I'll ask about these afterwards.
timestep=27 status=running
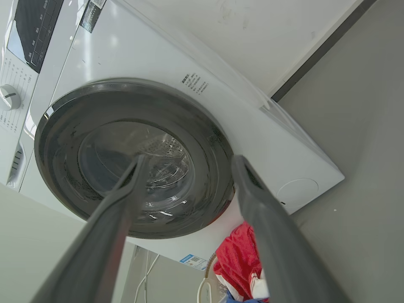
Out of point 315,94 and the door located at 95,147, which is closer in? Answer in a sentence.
Looking at point 315,94 and the door located at 95,147, what sits nearer the lens is the door located at 95,147.
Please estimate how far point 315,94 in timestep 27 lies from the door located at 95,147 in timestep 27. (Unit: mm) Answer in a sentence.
Point 315,94 in timestep 27 and the door located at 95,147 in timestep 27 are 845 millimeters apart.
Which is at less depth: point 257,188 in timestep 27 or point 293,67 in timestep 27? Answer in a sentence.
Comparing point 257,188 in timestep 27 and point 293,67 in timestep 27, the smaller distance from the camera belongs to point 257,188 in timestep 27.
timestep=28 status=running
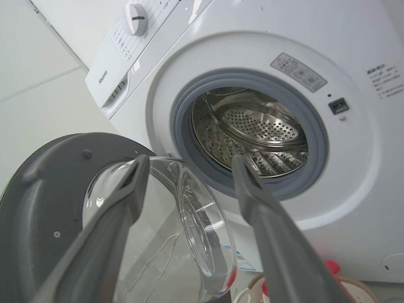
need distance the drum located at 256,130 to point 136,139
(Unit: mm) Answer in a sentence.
Point 136,139 lies at a distance from the drum located at 256,130 of about 442 millimeters.
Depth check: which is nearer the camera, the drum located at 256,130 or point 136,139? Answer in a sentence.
In this photo, of the drum located at 256,130 and point 136,139, the one closer to the camera is point 136,139.
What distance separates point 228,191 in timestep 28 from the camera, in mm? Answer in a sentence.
Looking through the camera, point 228,191 in timestep 28 is about 579 millimeters away.
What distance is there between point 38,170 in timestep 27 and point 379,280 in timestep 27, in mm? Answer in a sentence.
The 3D distance between point 38,170 in timestep 27 and point 379,280 in timestep 27 comes to 830 millimeters.
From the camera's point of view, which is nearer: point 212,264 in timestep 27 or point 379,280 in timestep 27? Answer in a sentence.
Of point 379,280 in timestep 27 and point 212,264 in timestep 27, the one nearer the lens is point 379,280 in timestep 27.
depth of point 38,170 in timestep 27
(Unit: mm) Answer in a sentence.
From the look of it, point 38,170 in timestep 27 is 526 millimeters from the camera.
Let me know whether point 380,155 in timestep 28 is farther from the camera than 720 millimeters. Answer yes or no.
No.
